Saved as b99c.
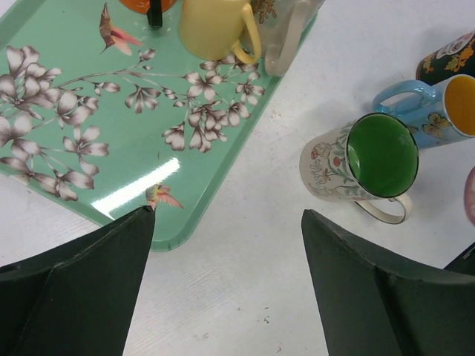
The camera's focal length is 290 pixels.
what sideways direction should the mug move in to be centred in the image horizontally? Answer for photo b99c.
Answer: left
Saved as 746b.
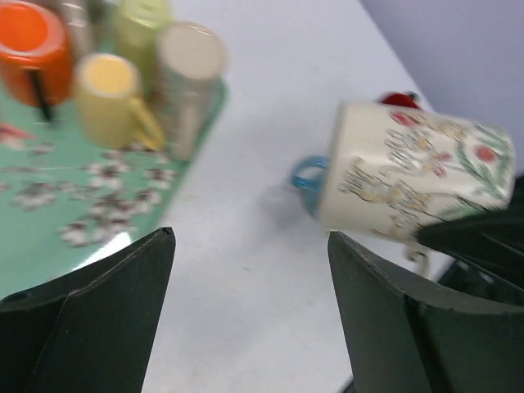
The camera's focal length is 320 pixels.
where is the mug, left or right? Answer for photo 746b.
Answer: left
